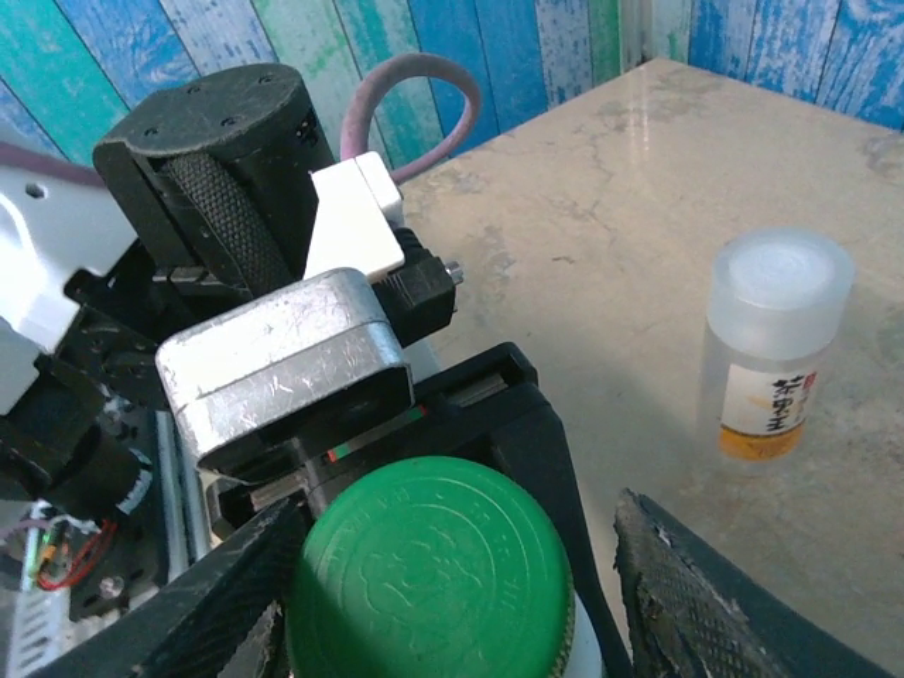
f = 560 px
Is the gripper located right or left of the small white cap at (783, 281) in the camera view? left
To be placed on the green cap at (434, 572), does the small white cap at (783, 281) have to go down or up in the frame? down
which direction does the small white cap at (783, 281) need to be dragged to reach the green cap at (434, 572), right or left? left
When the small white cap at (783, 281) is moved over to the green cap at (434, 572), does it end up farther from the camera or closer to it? closer
